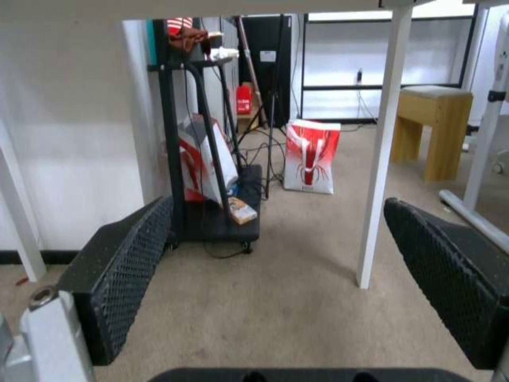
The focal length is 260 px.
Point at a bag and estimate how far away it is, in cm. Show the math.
Pixel: (312, 141)
Opposite edges: (286, 153), (333, 158)
Apparent size = sqrt((333 - 286)^2 + (158 - 153)^2) = 47 px
Physical size ≈ 26.1 cm
Distance = focal length * physical size / apparent size = 260 * 26.1 / 47 = 144.4 cm
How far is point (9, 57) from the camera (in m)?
0.813
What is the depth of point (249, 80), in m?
2.780
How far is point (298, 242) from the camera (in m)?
1.145
